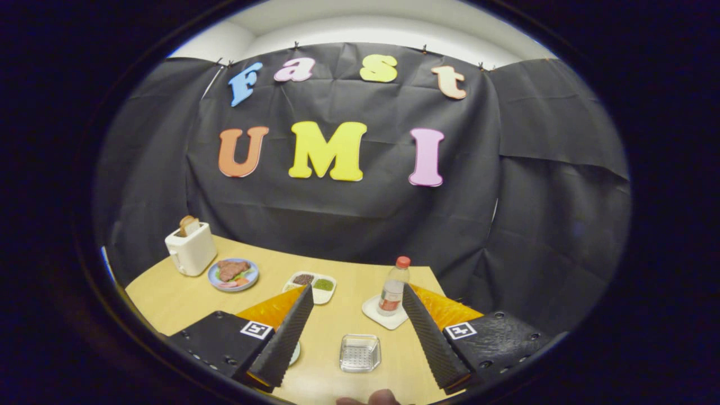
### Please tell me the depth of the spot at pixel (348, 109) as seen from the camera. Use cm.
71.3

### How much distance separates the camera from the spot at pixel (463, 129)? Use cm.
73.6

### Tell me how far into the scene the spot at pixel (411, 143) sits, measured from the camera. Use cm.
76.1

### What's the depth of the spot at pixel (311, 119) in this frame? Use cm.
71.3

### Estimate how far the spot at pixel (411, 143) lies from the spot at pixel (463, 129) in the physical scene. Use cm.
31.0

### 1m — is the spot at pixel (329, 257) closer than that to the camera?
yes

